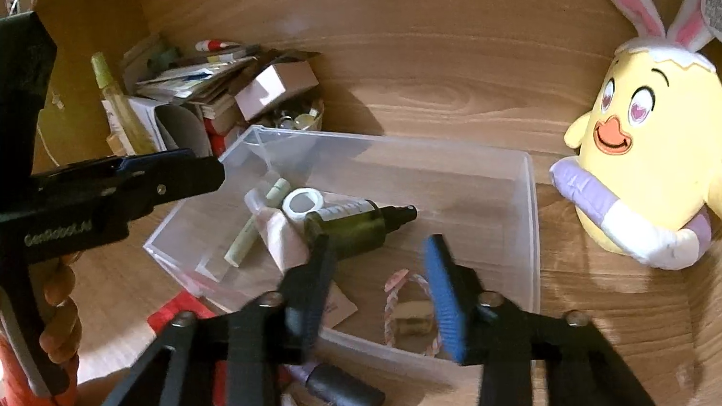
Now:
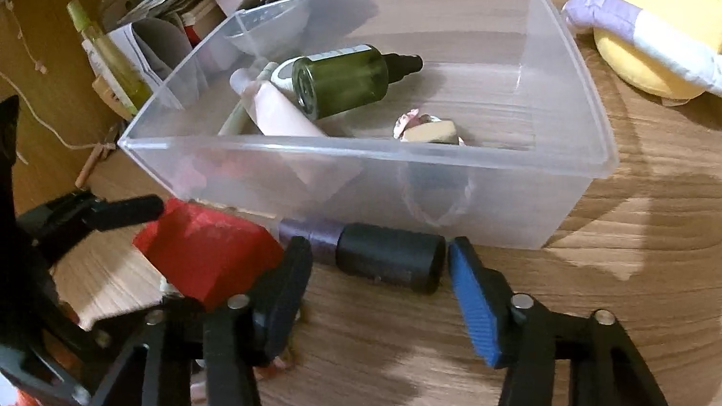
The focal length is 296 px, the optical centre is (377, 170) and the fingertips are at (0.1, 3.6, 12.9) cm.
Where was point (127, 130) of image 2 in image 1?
[152, 238]
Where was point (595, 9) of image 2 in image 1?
[575, 191]
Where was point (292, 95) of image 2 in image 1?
[301, 231]
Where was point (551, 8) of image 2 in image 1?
[531, 192]
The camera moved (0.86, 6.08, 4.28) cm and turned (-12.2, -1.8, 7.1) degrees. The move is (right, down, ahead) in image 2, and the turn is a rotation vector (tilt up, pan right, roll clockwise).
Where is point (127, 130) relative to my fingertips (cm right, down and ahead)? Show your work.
In image 1: (152, 238)
Lens distortion: too large to triangulate
Depth ≈ 14.7 cm
Right of the camera ≈ -17.1 cm
Down from the camera ≈ -2.7 cm
From the fingertips = (right, down, depth) − fingertips = (-17.1, -2.7, 14.7) − (0.1, 3.6, 12.9) = (-17.2, -6.3, 1.8) cm
Would closing now pinch that exact spot? no
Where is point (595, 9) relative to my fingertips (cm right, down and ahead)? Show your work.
In image 1: (575, 191)
Lens distortion: too large to triangulate
Depth ≈ 12.7 cm
Right of the camera ≈ 13.7 cm
Down from the camera ≈ -10.1 cm
From the fingertips = (right, down, depth) − fingertips = (13.7, -10.1, 12.7) − (0.1, 3.6, 12.9) = (13.6, -13.7, -0.2) cm
Would closing now pinch that exact spot? no
